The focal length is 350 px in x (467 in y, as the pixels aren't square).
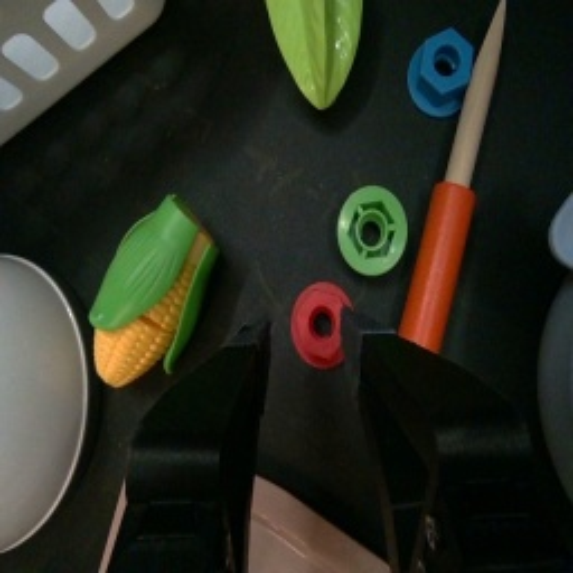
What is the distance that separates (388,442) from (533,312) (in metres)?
0.105

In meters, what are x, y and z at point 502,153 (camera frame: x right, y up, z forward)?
(0.107, 0.049, 0.175)

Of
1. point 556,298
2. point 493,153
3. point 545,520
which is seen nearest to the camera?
point 545,520

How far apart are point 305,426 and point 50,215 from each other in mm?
178

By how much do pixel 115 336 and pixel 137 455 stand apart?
0.103 metres

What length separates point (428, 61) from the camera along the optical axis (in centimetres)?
17.4

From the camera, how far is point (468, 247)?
17.3 centimetres

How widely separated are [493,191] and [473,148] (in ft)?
0.067

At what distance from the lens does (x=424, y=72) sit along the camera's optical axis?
17.4cm

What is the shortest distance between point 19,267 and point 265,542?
16.6 cm

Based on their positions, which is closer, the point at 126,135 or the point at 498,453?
the point at 498,453

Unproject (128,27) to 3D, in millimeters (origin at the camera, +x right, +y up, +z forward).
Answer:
(-91, 110, 199)

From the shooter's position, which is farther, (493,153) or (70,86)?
(70,86)

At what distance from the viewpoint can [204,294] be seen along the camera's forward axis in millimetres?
177

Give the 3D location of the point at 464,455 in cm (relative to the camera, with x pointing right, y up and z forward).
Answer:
(3.6, -2.6, 7.1)

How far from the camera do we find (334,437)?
17.4 centimetres

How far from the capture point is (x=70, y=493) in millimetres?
188

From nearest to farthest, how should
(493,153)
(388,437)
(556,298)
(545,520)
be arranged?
1. (545,520)
2. (388,437)
3. (556,298)
4. (493,153)

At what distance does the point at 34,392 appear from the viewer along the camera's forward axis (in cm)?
16.7

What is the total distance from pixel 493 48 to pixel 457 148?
42 millimetres

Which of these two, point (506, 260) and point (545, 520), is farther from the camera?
point (506, 260)

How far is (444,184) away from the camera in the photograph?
6.45 inches

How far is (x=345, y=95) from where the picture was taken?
0.618 ft
